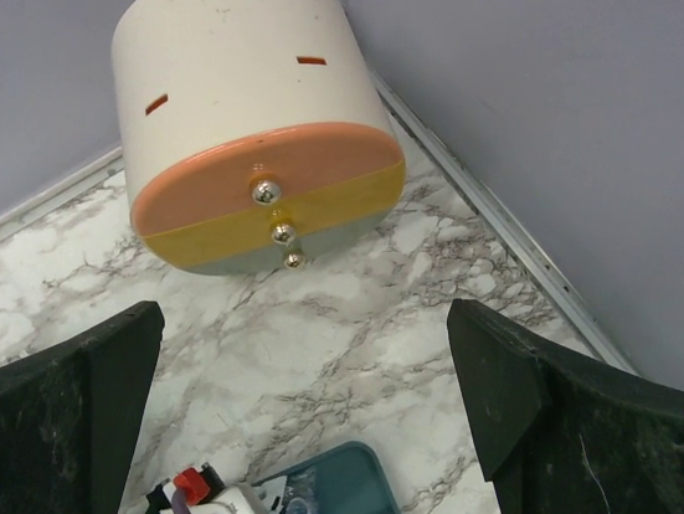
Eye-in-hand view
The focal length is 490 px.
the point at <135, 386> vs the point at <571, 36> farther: the point at <571, 36>
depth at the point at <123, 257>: 56.5 cm
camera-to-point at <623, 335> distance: 54.1 cm
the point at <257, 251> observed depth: 46.3 cm
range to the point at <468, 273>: 54.3 cm
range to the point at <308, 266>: 55.3 cm
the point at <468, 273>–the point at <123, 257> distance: 39.7 cm
